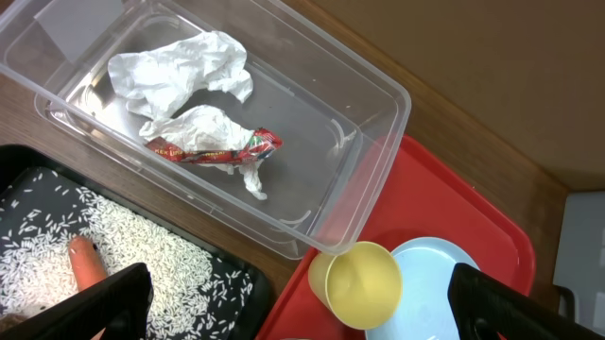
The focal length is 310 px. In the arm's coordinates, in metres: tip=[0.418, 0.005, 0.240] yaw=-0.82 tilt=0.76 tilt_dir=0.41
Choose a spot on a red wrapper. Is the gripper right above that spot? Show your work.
Red wrapper: pixel (266, 142)
Spot straight below the gripper: (230, 258)
Offset right in the image ≈ 0.022 m
Offset up in the image ≈ 0.113 m
Image right, in the arm's axes = (cos(yaw), sin(yaw)) = (cos(-0.82), sin(-0.82)) = (0.682, -0.731)
Image up, in the arm's axes = (-sin(yaw), cos(yaw)) = (0.731, 0.682)
Move = offset right · image right + offset up · image up = 0.022 · (0.682, -0.731) + 0.113 · (0.731, 0.682) = (0.098, 0.061) m
Target = tip + move = (0.418, 0.005) + (0.098, 0.061) = (0.516, 0.066) m
Distance to move = √(0.098² + 0.061²) = 0.115 m
Lined up (within 0.02 m)? 0.115 ≥ 0.02, so no
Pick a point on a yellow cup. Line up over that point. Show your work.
Yellow cup: pixel (355, 281)
Spot straight below the gripper: (230, 258)
Offset right in the image ≈ 0.128 m
Offset up in the image ≈ -0.022 m
Image right, in the arm's axes = (cos(yaw), sin(yaw)) = (cos(-0.82), sin(-0.82)) = (0.682, -0.731)
Image up, in the arm's axes = (-sin(yaw), cos(yaw)) = (0.731, 0.682)
Move = offset right · image right + offset up · image up = 0.128 · (0.682, -0.731) + (-0.022) · (0.731, 0.682) = (0.071, -0.109) m
Target = tip + move = (0.418, 0.005) + (0.071, -0.109) = (0.489, -0.104) m
Distance to move = √(0.071² + (-0.109)²) = 0.130 m
Lined up already (within 0.02 m)? 0.130 ≥ 0.02, so no
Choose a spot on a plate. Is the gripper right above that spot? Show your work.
Plate: pixel (427, 256)
Spot straight below the gripper: (230, 258)
Offset right in the image ≈ 0.250 m
Offset up in the image ≈ 0.004 m
Image right, in the arm's axes = (cos(yaw), sin(yaw)) = (cos(-0.82), sin(-0.82)) = (0.682, -0.731)
Image up, in the arm's axes = (-sin(yaw), cos(yaw)) = (0.731, 0.682)
Move = offset right · image right + offset up · image up = 0.250 · (0.682, -0.731) + 0.004 · (0.731, 0.682) = (0.173, -0.180) m
Target = tip + move = (0.418, 0.005) + (0.173, -0.180) = (0.591, -0.175) m
Distance to move = √(0.173² + (-0.180)²) = 0.250 m
Lined up (within 0.02 m)? 0.250 ≥ 0.02, so no
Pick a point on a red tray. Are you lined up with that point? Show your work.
Red tray: pixel (429, 206)
Spot straight below the gripper: (230, 258)
Offset right in the image ≈ 0.260 m
Offset up in the image ≈ 0.069 m
Image right, in the arm's axes = (cos(yaw), sin(yaw)) = (cos(-0.82), sin(-0.82)) = (0.682, -0.731)
Image up, in the arm's axes = (-sin(yaw), cos(yaw)) = (0.731, 0.682)
Move = offset right · image right + offset up · image up = 0.260 · (0.682, -0.731) + 0.069 · (0.731, 0.682) = (0.228, -0.143) m
Target = tip + move = (0.418, 0.005) + (0.228, -0.143) = (0.646, -0.138) m
Distance to move = √(0.228² + (-0.143)²) = 0.269 m
Lined up (within 0.02 m)? 0.269 ≥ 0.02, so no
